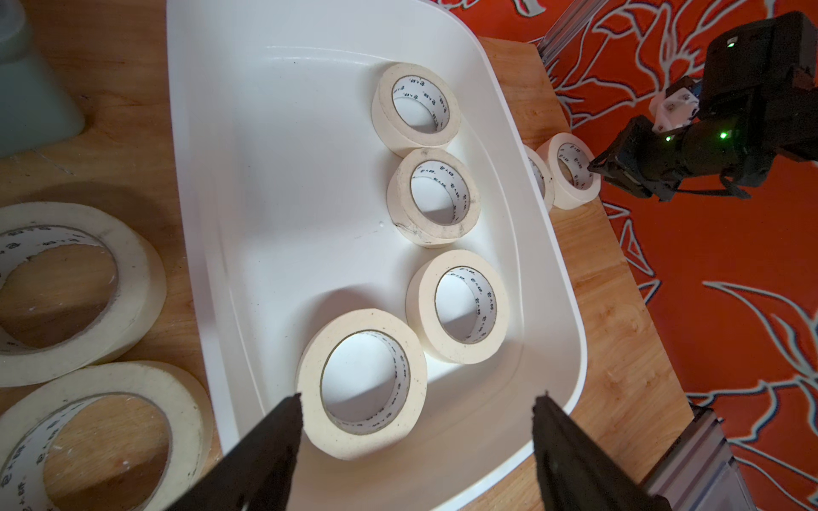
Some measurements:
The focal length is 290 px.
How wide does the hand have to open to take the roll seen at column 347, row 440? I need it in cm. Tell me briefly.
11.1 centimetres
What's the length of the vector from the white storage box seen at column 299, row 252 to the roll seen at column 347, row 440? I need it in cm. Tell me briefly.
roughly 16.8 centimetres
